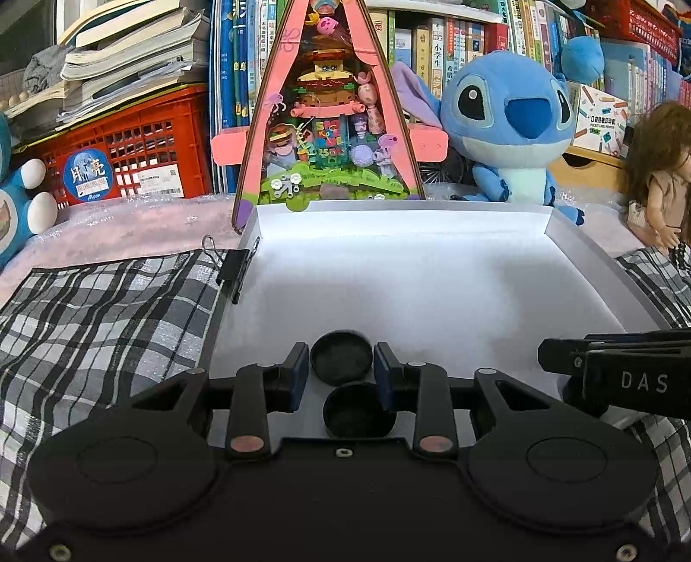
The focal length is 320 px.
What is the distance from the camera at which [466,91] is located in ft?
0.803

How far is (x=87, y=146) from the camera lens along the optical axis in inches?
11.64

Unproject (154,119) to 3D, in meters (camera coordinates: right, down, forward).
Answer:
(-0.213, -0.171, 0.288)

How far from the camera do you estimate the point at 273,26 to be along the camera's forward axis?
271 mm

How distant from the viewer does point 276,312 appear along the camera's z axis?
0.198 m

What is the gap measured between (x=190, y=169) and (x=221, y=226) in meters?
0.104

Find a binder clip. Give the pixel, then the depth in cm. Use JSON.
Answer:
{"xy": [235, 268], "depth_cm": 19.0}

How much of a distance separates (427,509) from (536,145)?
0.299 metres

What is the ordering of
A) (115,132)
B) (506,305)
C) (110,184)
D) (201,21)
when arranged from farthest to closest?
(110,184), (115,132), (201,21), (506,305)

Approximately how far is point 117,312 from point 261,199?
15.6 centimetres

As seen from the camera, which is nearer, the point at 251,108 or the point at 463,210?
the point at 463,210

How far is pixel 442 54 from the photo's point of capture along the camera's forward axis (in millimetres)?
318

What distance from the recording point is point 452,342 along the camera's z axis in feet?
0.598

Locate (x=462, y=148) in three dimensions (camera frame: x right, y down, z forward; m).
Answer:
(0.116, -0.121, 0.283)

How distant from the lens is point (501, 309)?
202mm

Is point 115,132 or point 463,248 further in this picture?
point 115,132

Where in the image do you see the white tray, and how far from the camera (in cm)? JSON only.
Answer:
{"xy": [432, 277], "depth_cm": 22.9}

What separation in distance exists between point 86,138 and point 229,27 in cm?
22.8

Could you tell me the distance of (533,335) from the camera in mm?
183
